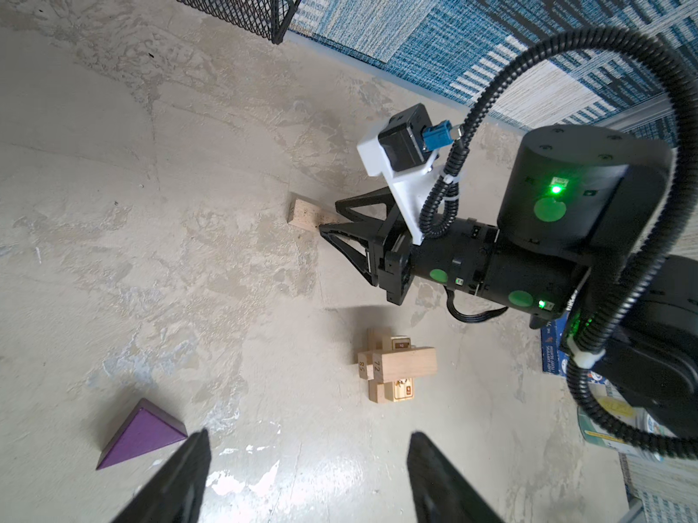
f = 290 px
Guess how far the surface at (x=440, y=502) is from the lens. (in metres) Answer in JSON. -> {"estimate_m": 0.076}
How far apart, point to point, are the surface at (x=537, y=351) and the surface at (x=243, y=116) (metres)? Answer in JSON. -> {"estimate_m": 0.590}
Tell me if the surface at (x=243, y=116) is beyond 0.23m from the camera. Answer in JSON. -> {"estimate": true}
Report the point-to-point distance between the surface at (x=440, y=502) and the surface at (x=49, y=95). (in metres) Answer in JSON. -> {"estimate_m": 0.348}
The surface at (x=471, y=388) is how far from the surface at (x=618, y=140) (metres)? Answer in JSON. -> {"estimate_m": 0.347}
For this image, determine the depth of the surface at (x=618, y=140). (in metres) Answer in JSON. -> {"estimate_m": 0.197}
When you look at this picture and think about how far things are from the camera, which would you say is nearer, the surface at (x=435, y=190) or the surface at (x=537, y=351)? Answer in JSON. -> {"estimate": "surface at (x=435, y=190)"}
